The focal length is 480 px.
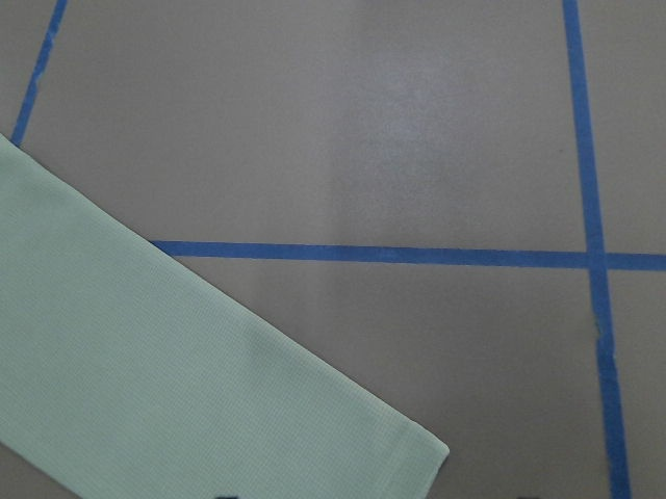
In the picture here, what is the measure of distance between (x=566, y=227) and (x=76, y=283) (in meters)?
0.310

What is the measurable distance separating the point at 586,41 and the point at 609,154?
86mm

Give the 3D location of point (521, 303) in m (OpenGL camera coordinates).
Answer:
(0.108, -0.032, -0.278)

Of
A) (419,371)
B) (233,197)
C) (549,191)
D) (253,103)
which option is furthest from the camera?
(253,103)

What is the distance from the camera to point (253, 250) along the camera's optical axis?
1.004 feet

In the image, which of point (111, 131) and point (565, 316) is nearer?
point (565, 316)

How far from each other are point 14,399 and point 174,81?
237 mm

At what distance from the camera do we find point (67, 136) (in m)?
0.350

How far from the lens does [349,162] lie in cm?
31.7

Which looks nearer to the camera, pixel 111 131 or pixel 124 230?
pixel 124 230

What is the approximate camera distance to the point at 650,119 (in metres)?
0.303

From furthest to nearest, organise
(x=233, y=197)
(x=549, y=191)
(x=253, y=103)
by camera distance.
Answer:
(x=253, y=103) > (x=233, y=197) > (x=549, y=191)

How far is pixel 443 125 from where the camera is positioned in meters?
0.318

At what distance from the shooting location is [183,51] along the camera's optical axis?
0.362 meters

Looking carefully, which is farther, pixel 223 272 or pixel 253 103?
pixel 253 103

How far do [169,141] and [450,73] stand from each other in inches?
7.90

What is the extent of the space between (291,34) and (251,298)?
7.83 inches

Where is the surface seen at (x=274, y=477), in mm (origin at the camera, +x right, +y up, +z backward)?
(-33, -126, -263)

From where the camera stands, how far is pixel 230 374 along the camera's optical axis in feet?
0.928

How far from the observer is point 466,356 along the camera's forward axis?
27.2 cm

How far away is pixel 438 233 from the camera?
296 mm

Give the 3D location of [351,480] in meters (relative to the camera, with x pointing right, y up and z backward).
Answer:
(0.009, -0.125, -0.259)

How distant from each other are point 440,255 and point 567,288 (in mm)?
74
